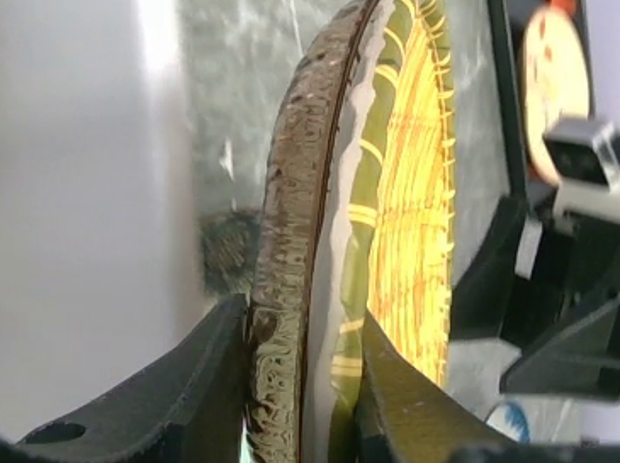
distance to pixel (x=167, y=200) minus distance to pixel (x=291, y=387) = 10.7 inches
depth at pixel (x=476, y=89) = 26.1 inches
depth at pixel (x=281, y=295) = 4.6 inches
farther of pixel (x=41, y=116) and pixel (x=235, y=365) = Pixel (x=41, y=116)
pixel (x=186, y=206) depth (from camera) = 15.5 inches
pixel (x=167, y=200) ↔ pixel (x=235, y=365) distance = 10.8 inches
